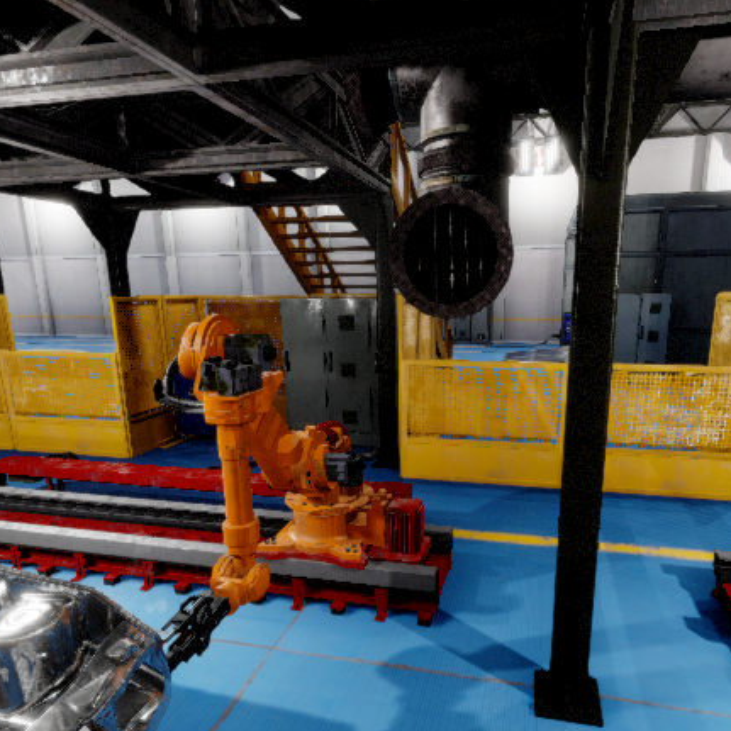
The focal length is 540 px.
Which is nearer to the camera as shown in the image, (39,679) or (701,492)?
(39,679)

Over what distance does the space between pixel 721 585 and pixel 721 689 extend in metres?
0.93

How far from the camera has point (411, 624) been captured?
3671mm

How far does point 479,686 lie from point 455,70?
338 centimetres

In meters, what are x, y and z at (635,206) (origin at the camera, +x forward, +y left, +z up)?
(13.12, -6.61, 3.84)

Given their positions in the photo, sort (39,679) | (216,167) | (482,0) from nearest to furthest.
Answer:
(39,679), (482,0), (216,167)

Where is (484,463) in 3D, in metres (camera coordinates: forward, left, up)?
(6.44, -1.47, -1.22)

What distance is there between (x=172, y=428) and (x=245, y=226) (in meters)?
19.5

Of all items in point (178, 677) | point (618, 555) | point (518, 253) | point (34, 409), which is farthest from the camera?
point (518, 253)

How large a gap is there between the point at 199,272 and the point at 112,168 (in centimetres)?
2361

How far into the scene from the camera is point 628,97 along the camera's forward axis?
236cm

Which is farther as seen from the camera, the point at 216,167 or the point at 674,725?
the point at 216,167

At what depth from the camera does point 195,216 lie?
27752 mm

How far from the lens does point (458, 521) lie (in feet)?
17.6

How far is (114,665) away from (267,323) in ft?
24.8

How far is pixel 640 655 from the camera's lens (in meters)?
3.19

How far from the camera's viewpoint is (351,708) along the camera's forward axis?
9.60 feet

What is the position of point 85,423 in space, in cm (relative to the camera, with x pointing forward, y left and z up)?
(818, 398, -88)

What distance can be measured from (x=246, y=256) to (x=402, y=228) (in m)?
25.3

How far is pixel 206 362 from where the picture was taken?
9.44 feet

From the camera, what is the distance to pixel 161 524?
16.5 feet

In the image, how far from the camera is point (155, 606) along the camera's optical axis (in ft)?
13.5
